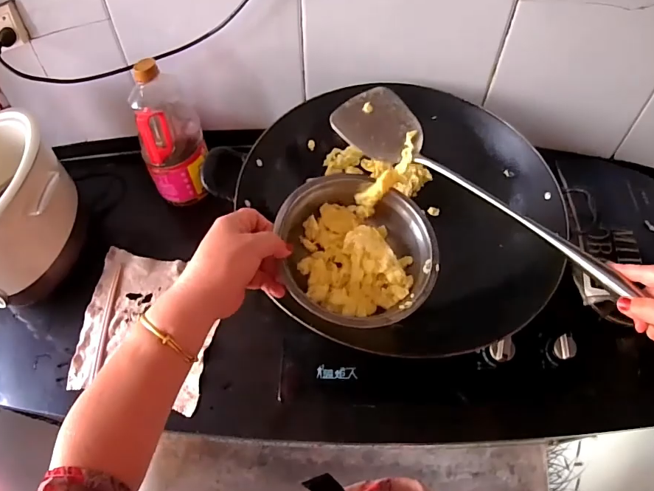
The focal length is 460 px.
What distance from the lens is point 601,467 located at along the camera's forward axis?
0.840m

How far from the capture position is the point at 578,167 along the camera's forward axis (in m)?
0.760

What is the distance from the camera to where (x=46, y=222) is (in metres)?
0.595

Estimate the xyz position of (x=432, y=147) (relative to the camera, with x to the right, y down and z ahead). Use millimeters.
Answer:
(155, -150, 664)

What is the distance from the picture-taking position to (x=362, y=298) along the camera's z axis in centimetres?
45.4

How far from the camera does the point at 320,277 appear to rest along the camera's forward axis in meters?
0.459

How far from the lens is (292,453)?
1.313 meters

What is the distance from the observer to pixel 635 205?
68.8cm

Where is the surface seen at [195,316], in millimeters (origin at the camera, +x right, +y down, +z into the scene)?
(-107, 54, 355)

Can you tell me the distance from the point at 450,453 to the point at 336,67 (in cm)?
116.6

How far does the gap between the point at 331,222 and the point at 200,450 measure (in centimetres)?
113.5

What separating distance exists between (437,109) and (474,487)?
1.170m

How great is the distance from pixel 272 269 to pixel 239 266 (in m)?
0.056

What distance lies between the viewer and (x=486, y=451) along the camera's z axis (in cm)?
129.0

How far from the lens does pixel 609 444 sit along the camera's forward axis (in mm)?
816

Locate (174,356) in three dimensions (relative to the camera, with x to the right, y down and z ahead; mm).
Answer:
(-124, 85, 343)
